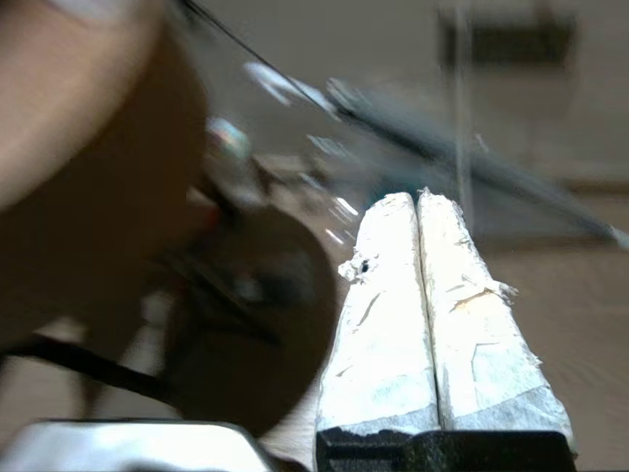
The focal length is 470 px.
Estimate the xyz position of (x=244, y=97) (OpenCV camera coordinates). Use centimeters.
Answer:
(-11.4, -22.8, 79.8)

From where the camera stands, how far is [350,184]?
789mm

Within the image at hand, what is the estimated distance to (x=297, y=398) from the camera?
2.618 feet

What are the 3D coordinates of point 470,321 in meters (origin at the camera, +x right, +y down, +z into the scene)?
(0.026, 0.014, 0.074)

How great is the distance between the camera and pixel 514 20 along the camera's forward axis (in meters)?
0.565

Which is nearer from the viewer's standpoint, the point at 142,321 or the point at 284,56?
the point at 284,56

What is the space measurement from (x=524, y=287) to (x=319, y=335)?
14.67 inches

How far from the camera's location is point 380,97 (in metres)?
0.710

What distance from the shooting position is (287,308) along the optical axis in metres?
0.872

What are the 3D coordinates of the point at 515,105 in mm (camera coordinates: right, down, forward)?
(312, -204, 695)

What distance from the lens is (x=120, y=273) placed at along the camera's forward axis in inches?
17.41

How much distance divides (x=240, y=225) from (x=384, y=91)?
16.22 inches

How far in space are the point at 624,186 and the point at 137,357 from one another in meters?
0.959

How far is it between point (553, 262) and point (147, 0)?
2.388 ft

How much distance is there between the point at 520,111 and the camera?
706mm

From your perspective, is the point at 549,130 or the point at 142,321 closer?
the point at 549,130

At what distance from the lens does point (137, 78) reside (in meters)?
0.382

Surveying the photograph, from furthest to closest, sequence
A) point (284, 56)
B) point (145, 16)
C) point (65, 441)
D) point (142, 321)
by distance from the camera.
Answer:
point (142, 321)
point (284, 56)
point (65, 441)
point (145, 16)

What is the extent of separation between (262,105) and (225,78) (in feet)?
0.249

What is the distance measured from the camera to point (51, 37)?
38.3cm

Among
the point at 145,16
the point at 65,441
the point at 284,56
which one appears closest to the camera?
the point at 145,16

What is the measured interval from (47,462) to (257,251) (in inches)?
18.49
